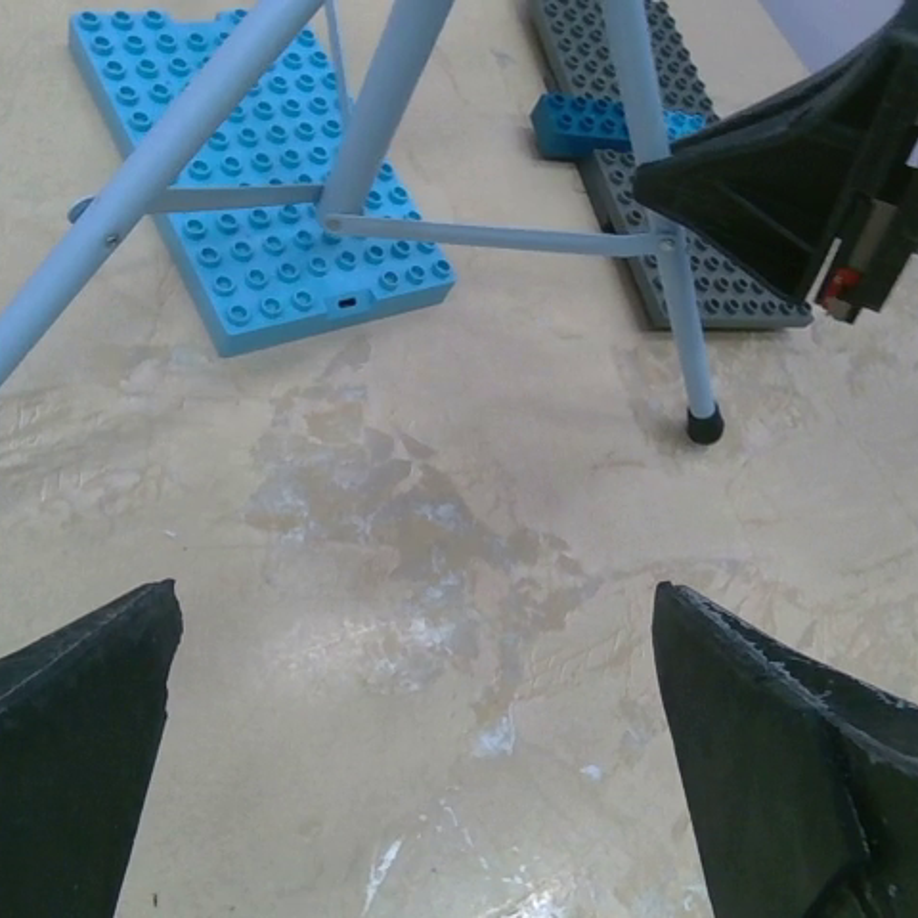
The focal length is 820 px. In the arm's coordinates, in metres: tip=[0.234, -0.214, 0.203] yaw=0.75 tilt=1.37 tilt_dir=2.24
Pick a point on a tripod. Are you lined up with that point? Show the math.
Tripod: pixel (691, 329)
Spot straight below the gripper: (237, 765)
Error right in the picture ~ 0.176 m
Error up in the picture ~ 0.198 m
Picture right, in the arm's axes = (cos(yaw), sin(yaw)) = (cos(0.75), sin(0.75)) = (0.732, 0.682)
Picture up, in the arm's axes = (-sin(yaw), cos(yaw)) = (-0.682, 0.732)
Move = error right * picture right + error up * picture up = 0.176 * (0.732, 0.682) + 0.198 * (-0.682, 0.732) = (-0.006, 0.265) m
Goal = tip + move = (0.234, -0.214) + (-0.006, 0.265) = (0.228, 0.051) m
Length of the move = sqrt((-0.006)**2 + 0.265**2) = 0.265 m
Lined up (within 0.02 m)? 0.265 >= 0.02, so no
